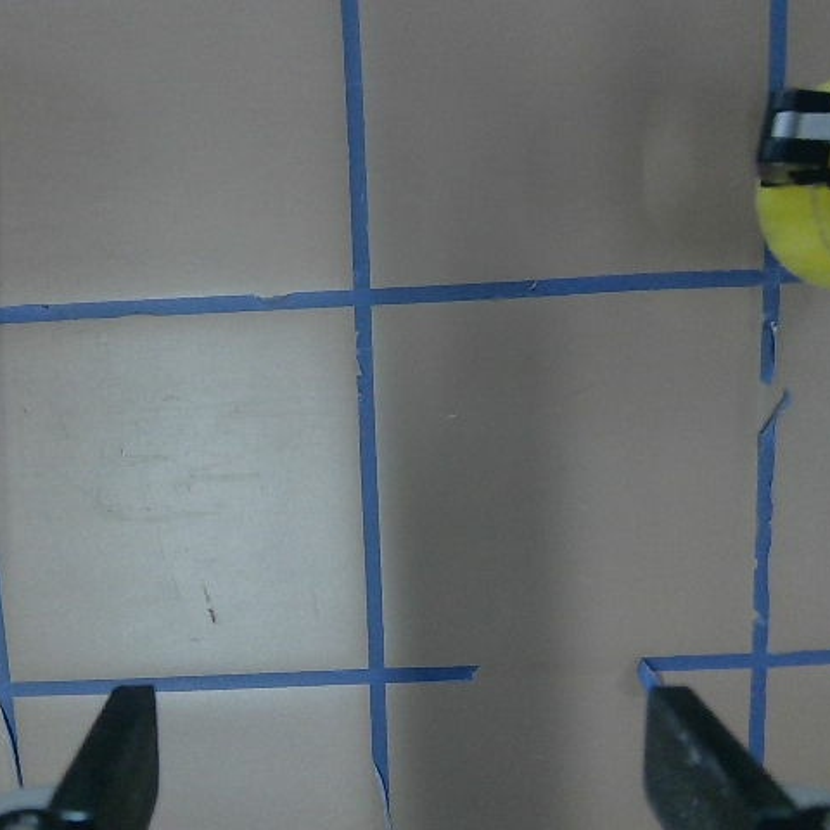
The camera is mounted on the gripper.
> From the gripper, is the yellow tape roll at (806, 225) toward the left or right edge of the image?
right
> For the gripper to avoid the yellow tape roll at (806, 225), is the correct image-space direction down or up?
down
